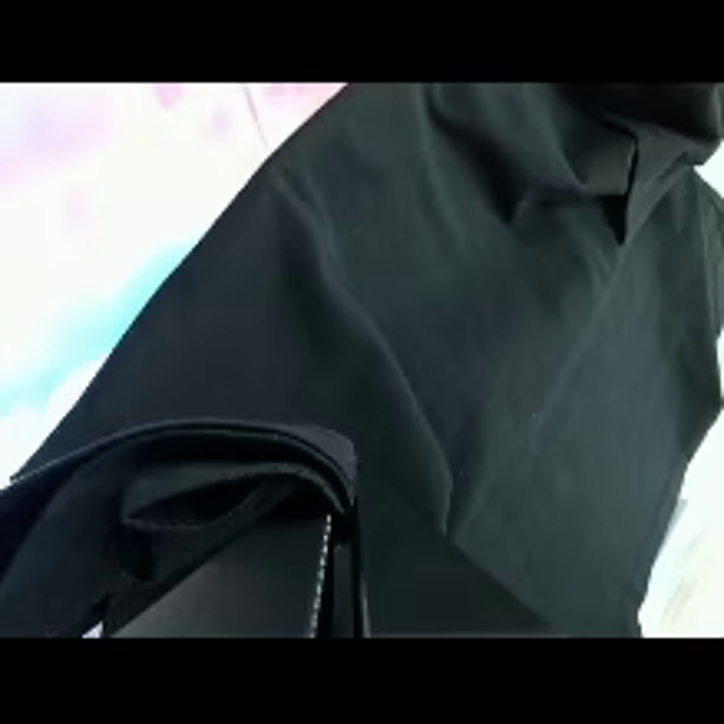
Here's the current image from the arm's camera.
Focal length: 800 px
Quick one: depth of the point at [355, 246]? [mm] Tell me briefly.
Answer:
From the lens, the point at [355, 246] is about 324 mm away.
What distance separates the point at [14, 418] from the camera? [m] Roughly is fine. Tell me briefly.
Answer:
The range from the camera to the point at [14, 418] is 0.23 m.
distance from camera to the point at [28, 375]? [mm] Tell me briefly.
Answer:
In this image, the depth of the point at [28, 375] is roughly 231 mm.
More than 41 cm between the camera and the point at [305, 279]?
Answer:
No.
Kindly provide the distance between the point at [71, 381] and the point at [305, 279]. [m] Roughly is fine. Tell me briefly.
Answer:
Between the point at [71, 381] and the point at [305, 279], the distance is 0.09 m.
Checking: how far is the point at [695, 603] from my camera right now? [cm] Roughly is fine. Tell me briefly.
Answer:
The point at [695, 603] is at a depth of 62 cm.
